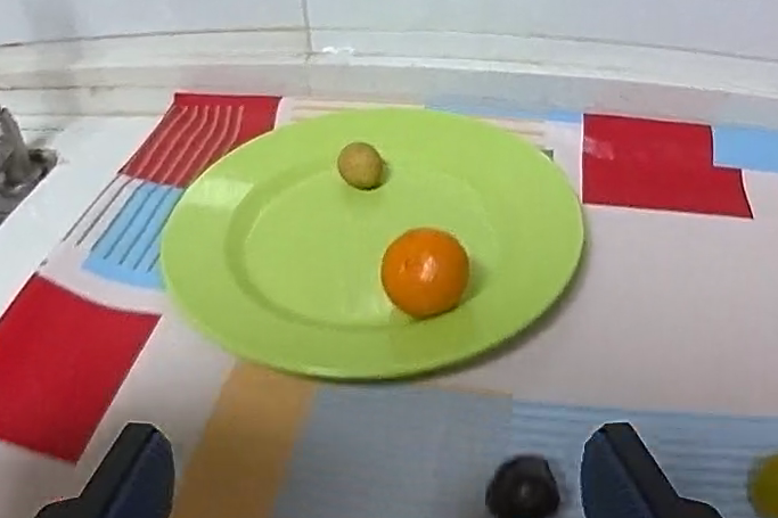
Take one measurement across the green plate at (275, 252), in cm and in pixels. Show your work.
True size ~ 21.5 cm
Edge pixels: (162, 243), (582, 243)
Apparent size = 582 - 162 = 420 px
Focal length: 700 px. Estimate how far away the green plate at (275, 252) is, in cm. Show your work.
Distance from the camera = focal length * true size / apparent size = 700 * 21.5 / 420 = 35.8 cm
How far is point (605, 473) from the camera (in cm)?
10.3
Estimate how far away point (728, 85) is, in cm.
40.2
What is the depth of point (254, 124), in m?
0.458
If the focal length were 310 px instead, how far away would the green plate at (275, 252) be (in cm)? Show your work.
Distance from the camera = focal length * true size / apparent size = 310 * 21.5 / 420 = 15.9 cm
